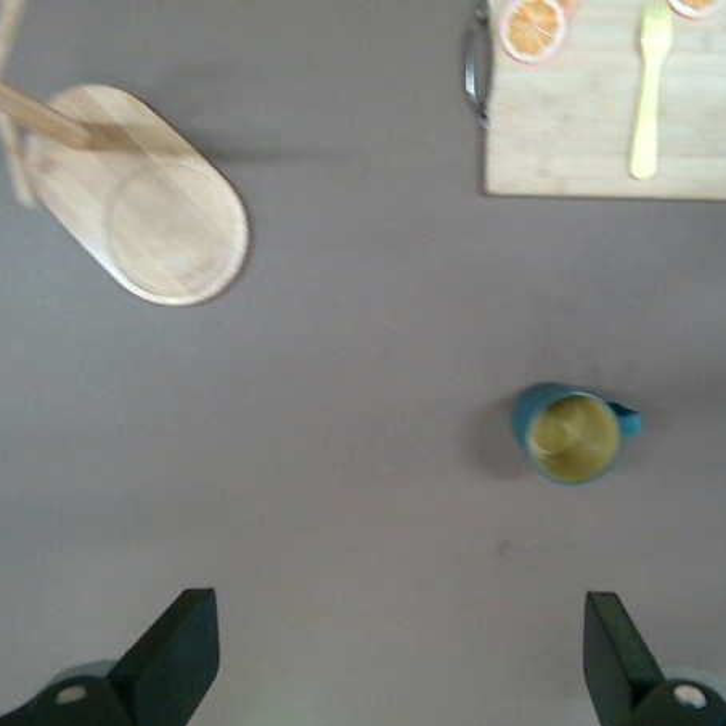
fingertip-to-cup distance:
17.1 in.
